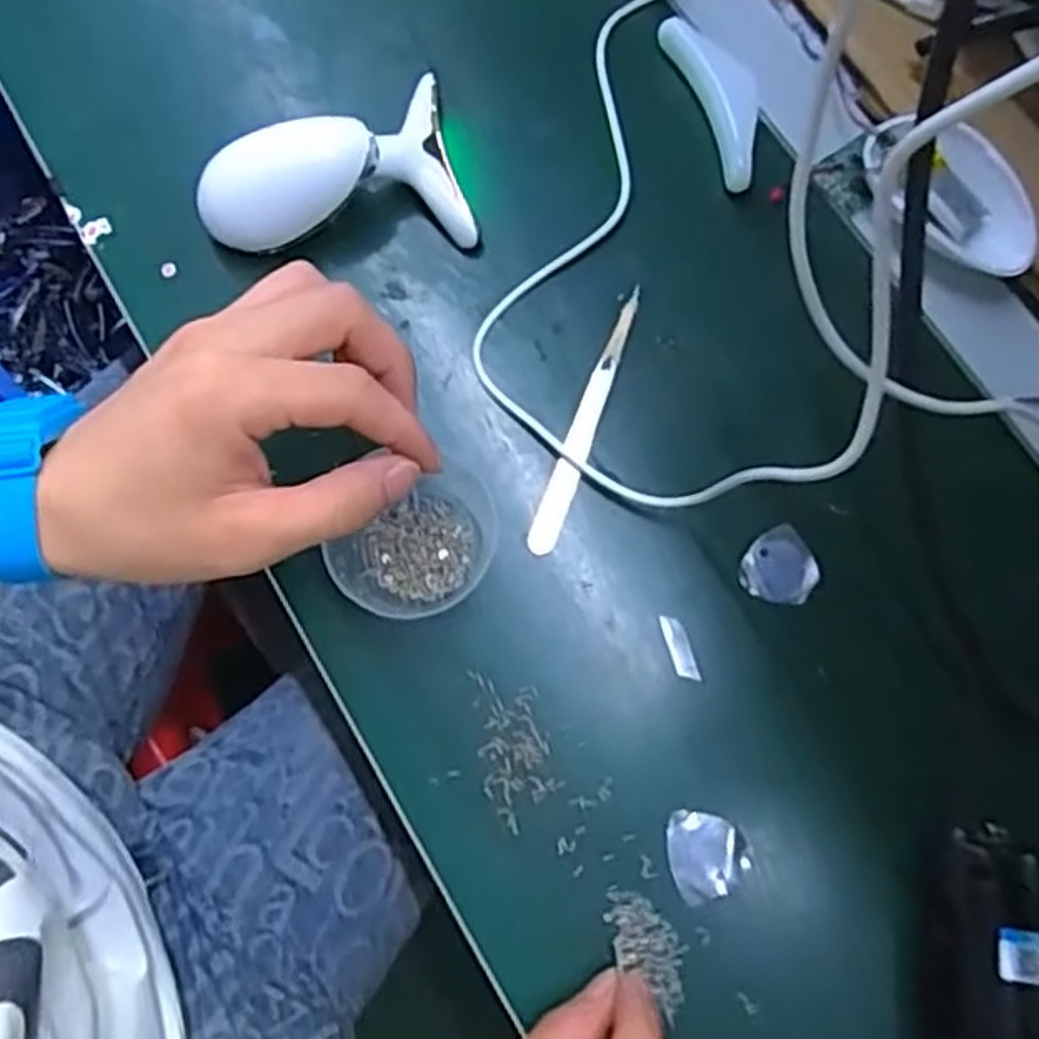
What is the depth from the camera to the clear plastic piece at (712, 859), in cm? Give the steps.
Opposite edges: (696, 810), (696, 907)
Real size across the view ≈ 3.7 cm
Apparent size = 907 - 810 = 97 px
Focal length ≈ 970 px
Distance from the camera = focal length * real size / apparent size = 970 * 3.7 / 97 = 37.0 cm
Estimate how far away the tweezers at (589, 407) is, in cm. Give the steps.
Opposite edges: (639, 289), (535, 557)
Real size across the view ≈ 12.3 cm
Apparent size = sqrt((639 - 535)^2 + (557 - 289)^2) = 287 px
Distance from the camera = focal length * real size / apparent size = 970 * 12.3 / 287 = 41.6 cm
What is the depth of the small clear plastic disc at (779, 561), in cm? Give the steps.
Opposite edges: (738, 572), (821, 572)
Real size across the view ≈ 3.4 cm
Apparent size = 821 - 738 = 83 px
Distance from the camera = focal length * real size / apparent size = 970 * 3.4 / 83 = 39.7 cm
